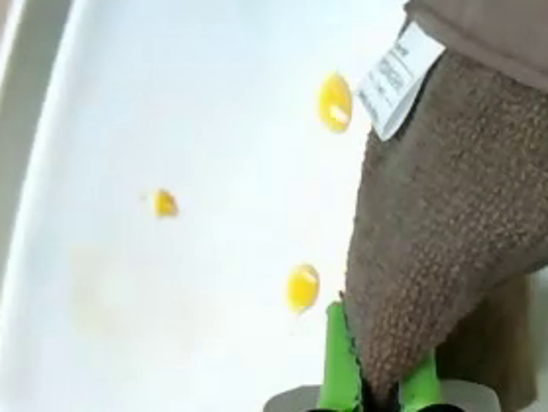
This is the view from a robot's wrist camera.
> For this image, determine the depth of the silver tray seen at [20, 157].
347 mm
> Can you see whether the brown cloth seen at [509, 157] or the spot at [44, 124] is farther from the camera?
The spot at [44, 124]
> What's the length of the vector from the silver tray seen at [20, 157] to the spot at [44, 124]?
21 mm
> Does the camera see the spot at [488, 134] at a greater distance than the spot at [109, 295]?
Nope
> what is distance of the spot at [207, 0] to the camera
308 mm
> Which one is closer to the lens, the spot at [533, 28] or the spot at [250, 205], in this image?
The spot at [533, 28]
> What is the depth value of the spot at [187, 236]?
314 mm
